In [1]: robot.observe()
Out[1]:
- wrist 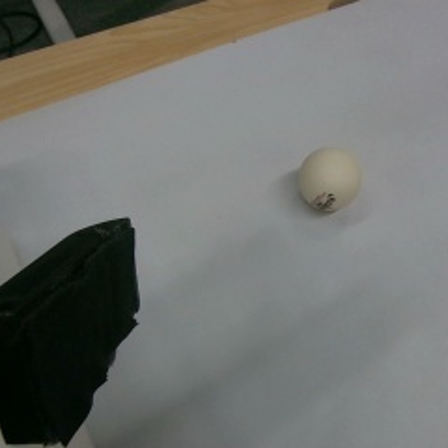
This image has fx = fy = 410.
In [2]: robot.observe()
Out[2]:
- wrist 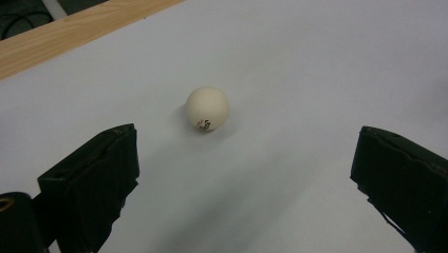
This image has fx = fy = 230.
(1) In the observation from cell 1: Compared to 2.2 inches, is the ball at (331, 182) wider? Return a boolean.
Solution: false
